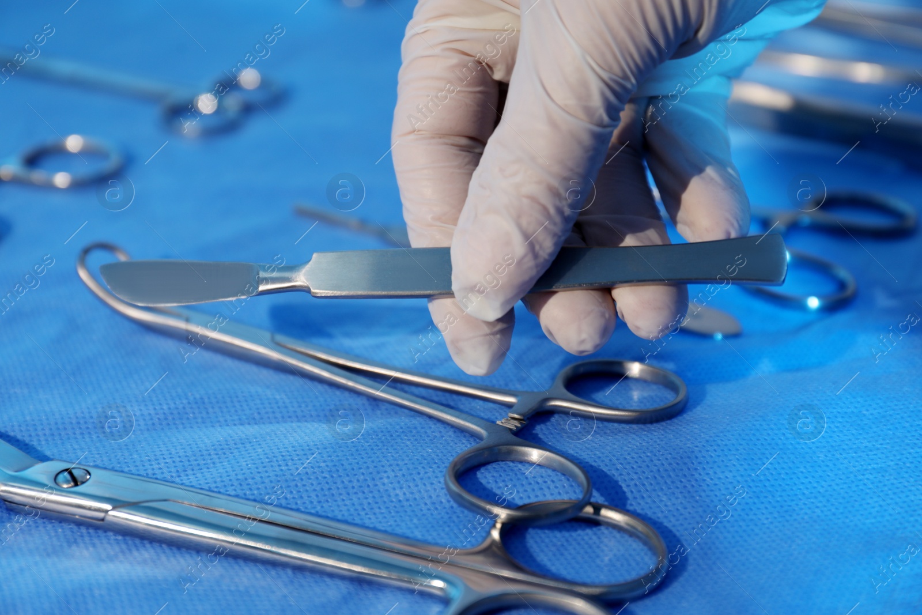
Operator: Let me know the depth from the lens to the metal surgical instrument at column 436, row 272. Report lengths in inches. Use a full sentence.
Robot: The z-distance from the camera to the metal surgical instrument at column 436, row 272 is 11.2 inches.
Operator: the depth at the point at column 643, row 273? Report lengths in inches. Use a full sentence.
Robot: The distance between the lens and the point at column 643, row 273 is 11.0 inches.
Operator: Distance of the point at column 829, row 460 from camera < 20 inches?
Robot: yep
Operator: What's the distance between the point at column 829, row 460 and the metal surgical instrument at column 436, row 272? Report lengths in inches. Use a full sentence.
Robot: A string stretched from the point at column 829, row 460 to the metal surgical instrument at column 436, row 272 would measure 4.1 inches.
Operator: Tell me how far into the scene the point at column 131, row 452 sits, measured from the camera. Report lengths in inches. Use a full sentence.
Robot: The depth of the point at column 131, row 452 is 11.3 inches.
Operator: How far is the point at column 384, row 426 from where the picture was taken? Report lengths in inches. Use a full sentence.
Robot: The camera is separated from the point at column 384, row 426 by 11.6 inches.
